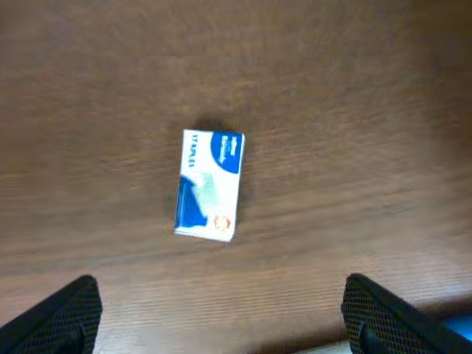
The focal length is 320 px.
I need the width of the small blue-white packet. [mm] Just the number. 29
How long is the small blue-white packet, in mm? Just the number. 53
